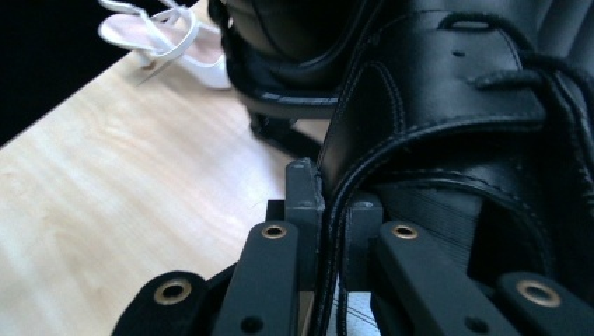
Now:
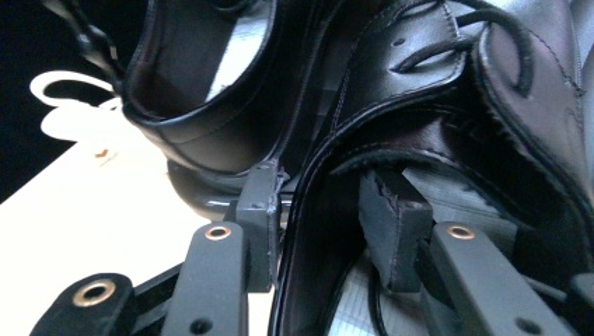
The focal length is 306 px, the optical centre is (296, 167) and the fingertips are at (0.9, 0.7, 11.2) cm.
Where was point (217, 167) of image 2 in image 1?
[287, 51]
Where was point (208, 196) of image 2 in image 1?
[265, 89]
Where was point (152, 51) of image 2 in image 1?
out of view
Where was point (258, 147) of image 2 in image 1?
[316, 42]
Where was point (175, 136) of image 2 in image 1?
[263, 4]
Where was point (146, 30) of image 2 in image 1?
out of view
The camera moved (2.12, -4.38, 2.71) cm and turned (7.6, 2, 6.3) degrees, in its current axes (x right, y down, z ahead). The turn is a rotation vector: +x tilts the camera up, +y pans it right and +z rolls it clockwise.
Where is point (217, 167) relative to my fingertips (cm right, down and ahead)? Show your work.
In image 1: (287, 51)
Lens distortion: small
Without the rotation = (287, 51) rotated by (-7.6, -2, -6.3) degrees = (267, 97)
Disparity in y = 97 − 167 = -70 px
Pixels from centre = 97 − 167 = -70 px
Depth = (focal length × move down − pixels from centre × move ahead) ÷ disparity = (306 × (-4.38) − (-70) × 2.71) ÷ (-70) = (-1340.28 − (-189.7)) ÷ (-70) = -1150.58 ÷ (-70) = 16.4 cm
Right of the camera = (x − centre x) × depth ÷ focal length = (217 − 296) × 16.4 ÷ 306 = -4.2 cm
Down from the camera = (y − centre y) × depth ÷ focal length = (167 − 167) × 16.4 ÷ 306 = 0.0 cm
Offset = (right, down, depth) − fingertips = (-4.2, 0.0, 16.4) − (0.9, 0.7, 11.2) = (-5.1, -0.7, 5.2) cm
Between the fingers? no
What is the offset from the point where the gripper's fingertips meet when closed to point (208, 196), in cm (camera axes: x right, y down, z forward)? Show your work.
In image 1: (265, 89)
Lens distortion: small
Without the rotation = (265, 89) rotated by (-7.6, -2, -6.3) degrees = (249, 135)
Disparity in y = 135 − 196 = -61 px
Pixels from centre = 135 − 167 = -32 px
Depth = (focal length × move down − pixels from centre × move ahead) ÷ disparity = (306 × (-4.38) − (-32) × 2.71) ÷ (-61) = (-1340.28 − (-86.72)) ÷ (-61) = -1253.56 ÷ (-61) = 20.6 cm
Right of the camera = (x − centre x) × depth ÷ focal length = (208 − 296) × 20.6 ÷ 306 = -5.9 cm
Down from the camera = (y − centre y) × depth ÷ focal length = (196 − 167) × 20.6 ÷ 306 = 2.0 cm
Offset = (right, down, depth) − fingertips = (-5.9, 2.0, 20.6) − (0.9, 0.7, 11.2) = (-6.8, 1.3, 9.4) cm
Between the fingers? no
